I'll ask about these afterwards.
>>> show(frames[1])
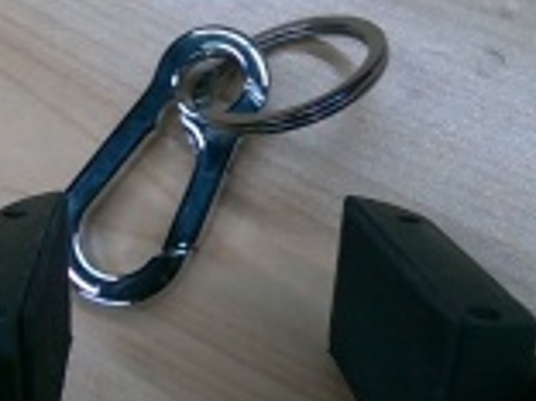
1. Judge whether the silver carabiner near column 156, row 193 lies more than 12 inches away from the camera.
no
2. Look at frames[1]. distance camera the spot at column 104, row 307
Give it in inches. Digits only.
4.7
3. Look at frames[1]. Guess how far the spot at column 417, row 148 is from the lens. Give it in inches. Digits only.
4.9
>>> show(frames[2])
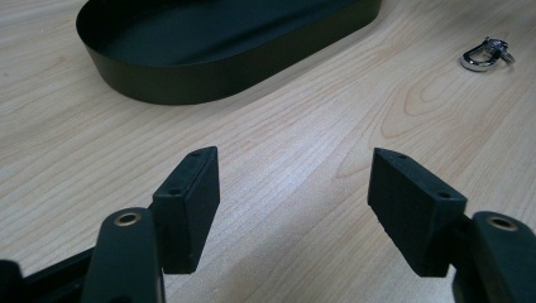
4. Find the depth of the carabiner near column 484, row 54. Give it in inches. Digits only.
9.1
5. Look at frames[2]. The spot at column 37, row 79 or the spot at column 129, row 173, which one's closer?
spot at column 129, row 173
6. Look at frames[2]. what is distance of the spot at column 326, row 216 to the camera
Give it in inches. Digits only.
5.4
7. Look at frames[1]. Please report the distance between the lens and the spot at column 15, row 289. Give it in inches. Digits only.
2.9
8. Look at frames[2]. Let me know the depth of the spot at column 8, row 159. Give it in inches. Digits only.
6.1
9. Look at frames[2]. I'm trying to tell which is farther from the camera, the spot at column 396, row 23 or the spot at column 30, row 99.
spot at column 396, row 23
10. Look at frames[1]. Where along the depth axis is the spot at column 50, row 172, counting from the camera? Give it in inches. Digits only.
4.9
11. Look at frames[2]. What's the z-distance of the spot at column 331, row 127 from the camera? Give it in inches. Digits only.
6.9
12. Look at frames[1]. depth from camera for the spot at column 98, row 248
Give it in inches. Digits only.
4.8
